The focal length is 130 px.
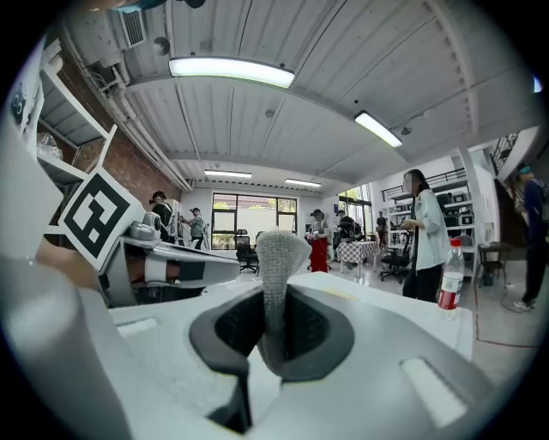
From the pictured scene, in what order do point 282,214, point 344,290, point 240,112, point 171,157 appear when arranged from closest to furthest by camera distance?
1. point 344,290
2. point 240,112
3. point 171,157
4. point 282,214

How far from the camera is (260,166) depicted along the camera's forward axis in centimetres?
307.7

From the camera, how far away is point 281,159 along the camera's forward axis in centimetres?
315.2

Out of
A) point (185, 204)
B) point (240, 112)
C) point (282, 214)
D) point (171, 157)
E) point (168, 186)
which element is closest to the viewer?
point (240, 112)

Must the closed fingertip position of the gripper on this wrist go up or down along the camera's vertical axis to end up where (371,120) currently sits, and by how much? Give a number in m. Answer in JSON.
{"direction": "up", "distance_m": 1.424}

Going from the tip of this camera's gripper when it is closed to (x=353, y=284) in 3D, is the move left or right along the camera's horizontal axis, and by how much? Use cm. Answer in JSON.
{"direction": "right", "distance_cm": 41.2}

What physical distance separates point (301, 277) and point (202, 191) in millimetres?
4801

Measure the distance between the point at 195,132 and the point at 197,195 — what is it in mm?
2753

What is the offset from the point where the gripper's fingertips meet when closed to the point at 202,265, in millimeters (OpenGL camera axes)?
(-68, 4, -13)

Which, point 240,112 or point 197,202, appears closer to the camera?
point 240,112

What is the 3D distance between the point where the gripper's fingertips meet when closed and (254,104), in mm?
2309

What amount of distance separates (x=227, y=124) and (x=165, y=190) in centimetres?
273.4

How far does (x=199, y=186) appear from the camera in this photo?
4260 millimetres

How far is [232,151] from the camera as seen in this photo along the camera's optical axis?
275.8 centimetres

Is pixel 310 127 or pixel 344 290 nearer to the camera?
pixel 344 290

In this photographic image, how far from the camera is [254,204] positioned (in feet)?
16.57

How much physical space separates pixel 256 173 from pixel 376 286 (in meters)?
4.22

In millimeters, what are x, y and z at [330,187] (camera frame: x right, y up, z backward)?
(2363, 1294, -5196)

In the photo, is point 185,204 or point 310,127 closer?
point 310,127

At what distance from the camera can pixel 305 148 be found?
104.63 inches

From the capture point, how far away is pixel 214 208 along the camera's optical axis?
4.56 meters

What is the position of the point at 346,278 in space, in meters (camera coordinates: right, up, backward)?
(1.663, -1.393, -2.620)

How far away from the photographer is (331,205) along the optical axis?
232.04 inches

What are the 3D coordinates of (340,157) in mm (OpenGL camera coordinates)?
(1639, 1529, -2899)

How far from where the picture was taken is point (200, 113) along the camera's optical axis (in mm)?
1574

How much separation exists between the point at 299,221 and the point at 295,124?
3836 mm

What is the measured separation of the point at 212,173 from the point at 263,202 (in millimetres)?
2529
